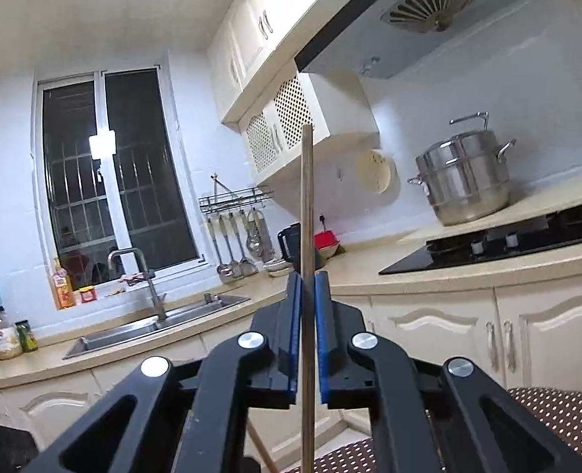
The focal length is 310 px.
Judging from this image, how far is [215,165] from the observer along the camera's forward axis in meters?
1.756

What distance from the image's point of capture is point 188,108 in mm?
1710

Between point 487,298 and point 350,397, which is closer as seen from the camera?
point 350,397

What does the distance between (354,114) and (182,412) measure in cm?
139.8

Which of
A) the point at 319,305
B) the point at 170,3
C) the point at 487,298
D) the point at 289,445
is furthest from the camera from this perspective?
the point at 170,3

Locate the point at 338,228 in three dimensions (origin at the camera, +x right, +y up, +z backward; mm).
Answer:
(280, 45, -1820)

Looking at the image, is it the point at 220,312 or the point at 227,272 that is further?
the point at 227,272

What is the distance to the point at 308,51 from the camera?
0.908 meters

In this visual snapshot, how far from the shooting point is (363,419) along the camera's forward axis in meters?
1.126

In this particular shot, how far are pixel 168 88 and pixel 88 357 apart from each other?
159.9 cm

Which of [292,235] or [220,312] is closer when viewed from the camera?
[220,312]

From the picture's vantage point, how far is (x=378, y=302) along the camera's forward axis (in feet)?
2.842

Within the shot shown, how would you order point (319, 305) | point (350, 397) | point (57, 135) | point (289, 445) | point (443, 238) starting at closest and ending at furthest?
1. point (350, 397)
2. point (319, 305)
3. point (443, 238)
4. point (289, 445)
5. point (57, 135)

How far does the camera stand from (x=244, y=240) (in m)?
1.767

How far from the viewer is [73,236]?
1386 millimetres

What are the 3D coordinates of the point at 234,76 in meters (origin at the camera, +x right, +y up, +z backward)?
(-0.324, 0.869, -1.516)

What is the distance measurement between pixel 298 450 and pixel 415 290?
928 mm

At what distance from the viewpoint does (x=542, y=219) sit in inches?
25.21

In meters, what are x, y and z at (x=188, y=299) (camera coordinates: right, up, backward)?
(-0.537, -0.338, -1.534)

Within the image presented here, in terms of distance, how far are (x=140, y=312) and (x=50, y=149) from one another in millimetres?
1087

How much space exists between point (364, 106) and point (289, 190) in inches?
30.56

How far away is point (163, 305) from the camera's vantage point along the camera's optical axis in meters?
1.465

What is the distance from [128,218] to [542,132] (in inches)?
76.88
